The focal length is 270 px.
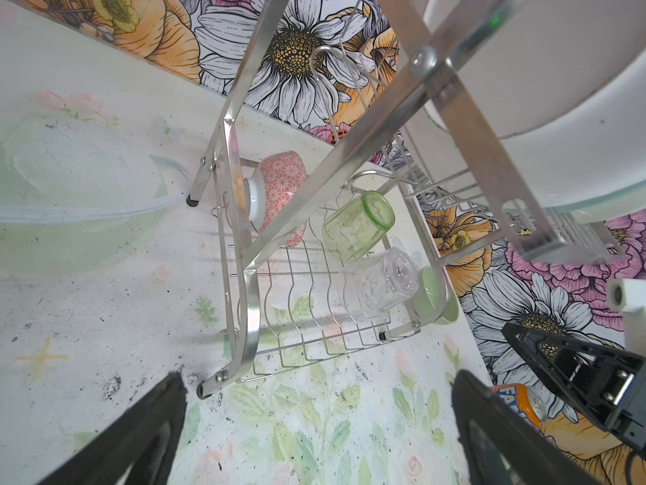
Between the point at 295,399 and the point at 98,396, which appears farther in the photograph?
the point at 295,399

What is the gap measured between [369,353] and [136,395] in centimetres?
32.5

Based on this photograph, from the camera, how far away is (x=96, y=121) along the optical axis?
34.9cm

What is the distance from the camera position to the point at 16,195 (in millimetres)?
268

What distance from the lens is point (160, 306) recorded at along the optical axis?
304 mm

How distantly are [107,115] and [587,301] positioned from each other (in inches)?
36.95

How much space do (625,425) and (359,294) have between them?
267mm

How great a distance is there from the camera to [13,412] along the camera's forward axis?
8.39 inches

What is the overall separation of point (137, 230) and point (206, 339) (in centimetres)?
14.7

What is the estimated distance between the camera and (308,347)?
1.302 ft

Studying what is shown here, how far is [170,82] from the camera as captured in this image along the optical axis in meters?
0.456

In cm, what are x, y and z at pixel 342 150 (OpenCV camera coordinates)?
(0.9, -4.2, 13.2)

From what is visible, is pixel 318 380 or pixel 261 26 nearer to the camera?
pixel 261 26

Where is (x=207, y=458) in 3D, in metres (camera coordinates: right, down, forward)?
(-0.114, 0.199, 0.274)

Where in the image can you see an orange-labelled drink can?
[517,403]

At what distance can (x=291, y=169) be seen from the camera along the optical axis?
0.308 metres

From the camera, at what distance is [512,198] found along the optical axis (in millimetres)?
89

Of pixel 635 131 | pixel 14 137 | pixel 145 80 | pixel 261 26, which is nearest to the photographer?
pixel 635 131
